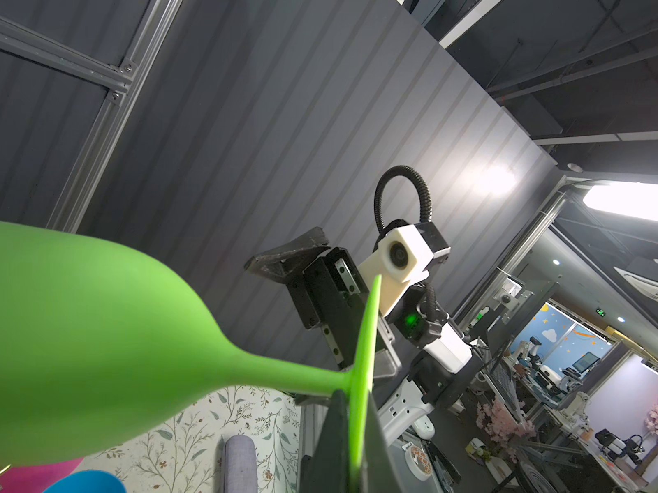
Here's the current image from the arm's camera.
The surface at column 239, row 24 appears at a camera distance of 61.6 cm.
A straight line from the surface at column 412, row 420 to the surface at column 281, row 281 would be 40.5 cm long.
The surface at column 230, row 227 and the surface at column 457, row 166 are 61.2 cm apart.
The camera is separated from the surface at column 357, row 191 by 71.8 cm.
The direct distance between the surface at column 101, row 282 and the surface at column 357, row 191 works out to 65.4 cm.
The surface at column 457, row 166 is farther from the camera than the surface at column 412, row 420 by 20.8 cm.
